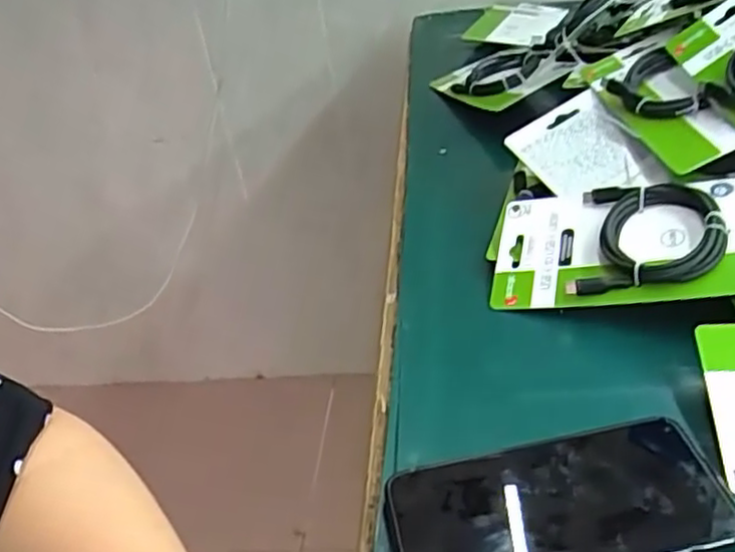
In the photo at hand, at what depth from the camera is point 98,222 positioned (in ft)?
4.857

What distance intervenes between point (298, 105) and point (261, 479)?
0.859 metres

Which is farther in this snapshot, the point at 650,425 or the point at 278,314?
the point at 278,314

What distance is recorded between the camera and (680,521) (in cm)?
32.2

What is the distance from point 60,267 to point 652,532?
1472mm

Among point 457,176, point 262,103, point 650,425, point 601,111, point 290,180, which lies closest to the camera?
point 650,425

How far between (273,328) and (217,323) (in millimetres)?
118

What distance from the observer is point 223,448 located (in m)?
1.611

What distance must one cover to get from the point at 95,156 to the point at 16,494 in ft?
4.141

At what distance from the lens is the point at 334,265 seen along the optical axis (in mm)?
1453

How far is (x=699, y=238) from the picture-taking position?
1.463ft

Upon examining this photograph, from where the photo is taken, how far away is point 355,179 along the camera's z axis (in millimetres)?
1298

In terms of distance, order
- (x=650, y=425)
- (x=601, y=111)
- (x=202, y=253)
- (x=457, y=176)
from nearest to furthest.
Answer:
(x=650, y=425) < (x=601, y=111) < (x=457, y=176) < (x=202, y=253)

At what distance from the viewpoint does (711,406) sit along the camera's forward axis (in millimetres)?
376

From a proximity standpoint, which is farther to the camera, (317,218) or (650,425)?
(317,218)

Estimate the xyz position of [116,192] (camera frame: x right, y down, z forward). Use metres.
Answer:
(-0.489, -0.163, 1.424)

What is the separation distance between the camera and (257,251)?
1.455 metres

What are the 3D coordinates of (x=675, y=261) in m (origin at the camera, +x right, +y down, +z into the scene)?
(0.192, -0.009, 0.439)

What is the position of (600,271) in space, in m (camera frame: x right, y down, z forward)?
(0.154, -0.003, 0.468)

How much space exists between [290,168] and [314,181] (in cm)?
4.9

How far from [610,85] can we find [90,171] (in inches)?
45.90

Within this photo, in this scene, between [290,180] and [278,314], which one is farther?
[278,314]

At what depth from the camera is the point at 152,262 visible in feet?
4.665
